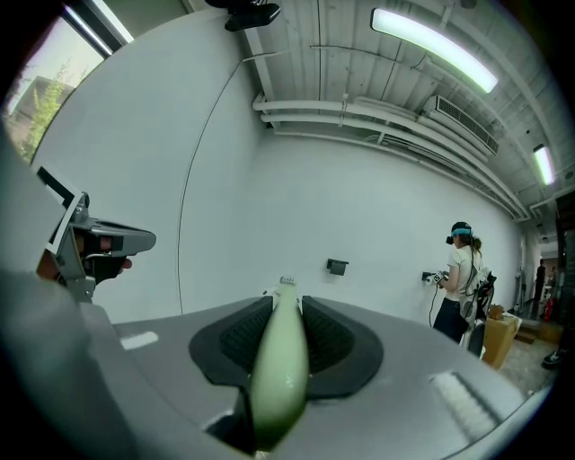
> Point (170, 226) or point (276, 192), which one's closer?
point (170, 226)
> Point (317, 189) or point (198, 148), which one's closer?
point (198, 148)
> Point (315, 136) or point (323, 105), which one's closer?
point (323, 105)
